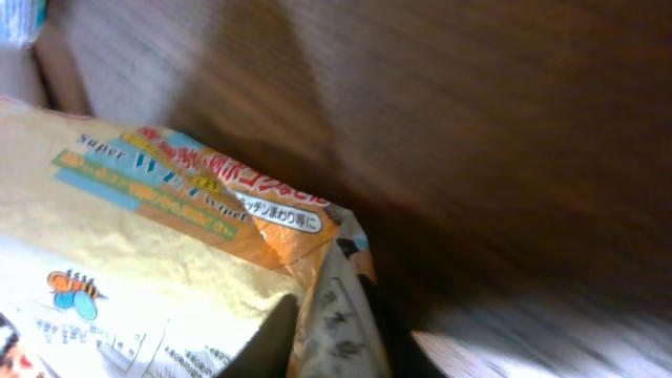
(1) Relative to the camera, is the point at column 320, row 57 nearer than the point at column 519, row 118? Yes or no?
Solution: no
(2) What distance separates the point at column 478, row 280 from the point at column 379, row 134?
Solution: The distance is about 4 cm.
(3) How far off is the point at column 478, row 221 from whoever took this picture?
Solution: Maybe 8 cm.
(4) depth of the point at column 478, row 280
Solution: The point at column 478, row 280 sits about 8 cm away.
